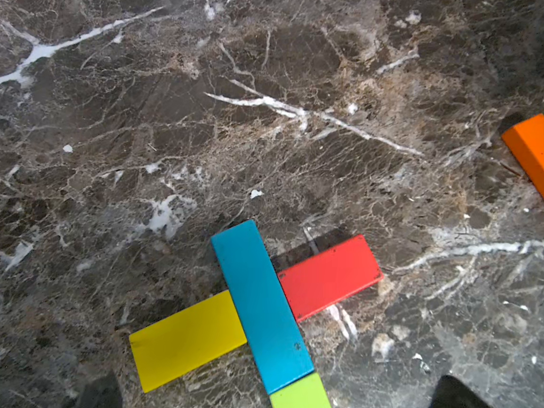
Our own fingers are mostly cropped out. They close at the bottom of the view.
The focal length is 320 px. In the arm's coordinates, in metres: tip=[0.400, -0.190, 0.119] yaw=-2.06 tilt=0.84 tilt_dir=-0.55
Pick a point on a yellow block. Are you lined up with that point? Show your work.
Yellow block: pixel (199, 333)
Spot straight below the gripper: (260, 367)
Offset right in the image ≈ -0.034 m
Offset up in the image ≈ 0.017 m
Image right, in the arm's axes = (cos(yaw), sin(yaw)) = (cos(-2.06), sin(-2.06)) = (-0.470, -0.883)
Image up, in the arm's axes = (-sin(yaw), cos(yaw)) = (0.883, -0.470)
Move = offset right × image right + offset up × image up = -0.034 × (-0.470, -0.883) + 0.017 × (0.883, -0.470) = (0.031, 0.022) m
Goal = tip + move = (0.400, -0.190) + (0.031, 0.022) = (0.431, -0.168) m
Length of the move = √(0.031² + 0.022²) = 0.038 m
Lined up (within 0.02 m)? 0.038 ≥ 0.02, so no
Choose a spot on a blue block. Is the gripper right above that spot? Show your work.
Blue block: pixel (266, 316)
Spot straight below the gripper: (260, 367)
Offset right in the image ≈ 0.003 m
Offset up in the image ≈ 0.026 m
Image right, in the arm's axes = (cos(yaw), sin(yaw)) = (cos(-2.06), sin(-2.06)) = (-0.470, -0.883)
Image up, in the arm's axes = (-sin(yaw), cos(yaw)) = (0.883, -0.470)
Move = offset right × image right + offset up × image up = 0.003 × (-0.470, -0.883) + 0.026 × (0.883, -0.470) = (0.022, -0.015) m
Goal = tip + move = (0.400, -0.190) + (0.022, -0.015) = (0.422, -0.205) m
Length of the move = √(0.022² + (-0.015)²) = 0.027 m
Lined up (within 0.02 m)? 0.027 ≥ 0.02, so no
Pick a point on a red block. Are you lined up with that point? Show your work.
Red block: pixel (339, 272)
Spot straight below the gripper: (260, 367)
Offset right in the image ≈ 0.048 m
Offset up in the image ≈ 0.050 m
Image right, in the arm's axes = (cos(yaw), sin(yaw)) = (cos(-2.06), sin(-2.06)) = (-0.470, -0.883)
Image up, in the arm's axes = (-sin(yaw), cos(yaw)) = (0.883, -0.470)
Move = offset right × image right + offset up × image up = 0.048 × (-0.470, -0.883) + 0.050 × (0.883, -0.470) = (0.022, -0.066) m
Goal = tip + move = (0.400, -0.190) + (0.022, -0.066) = (0.422, -0.256) m
Length of the move = √(0.022² + (-0.066)²) = 0.070 m
Lined up (within 0.02 m)? 0.070 ≥ 0.02, so no
